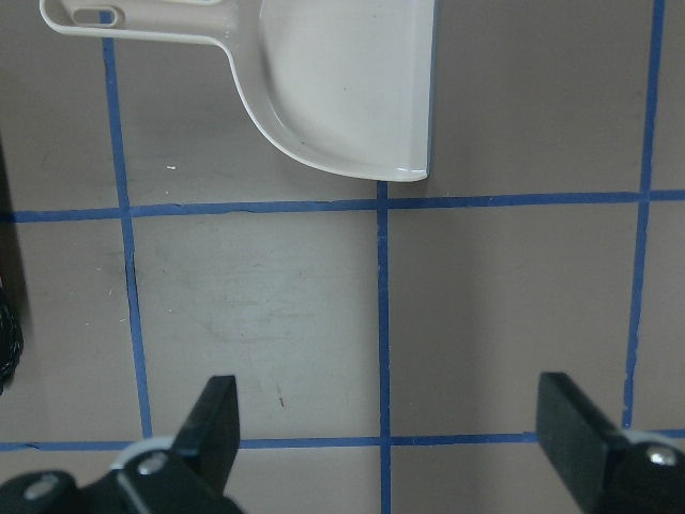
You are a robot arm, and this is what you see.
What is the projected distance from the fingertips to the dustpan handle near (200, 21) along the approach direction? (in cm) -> 24.8
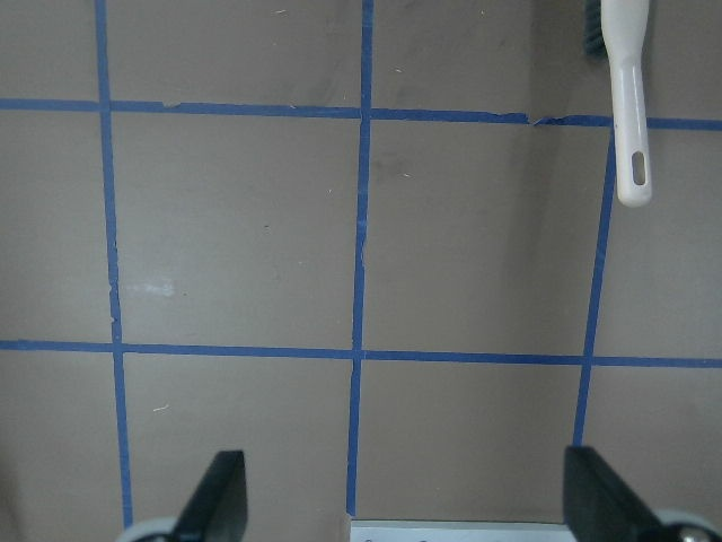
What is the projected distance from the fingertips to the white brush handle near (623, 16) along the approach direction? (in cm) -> 29.2
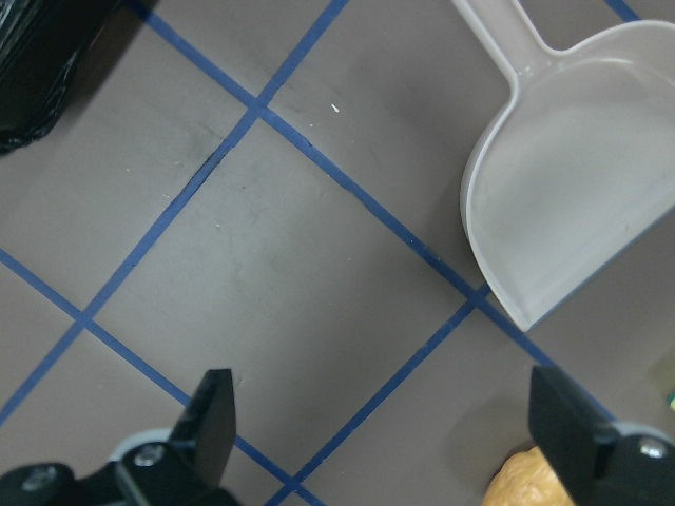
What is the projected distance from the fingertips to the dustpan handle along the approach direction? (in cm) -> 18.9
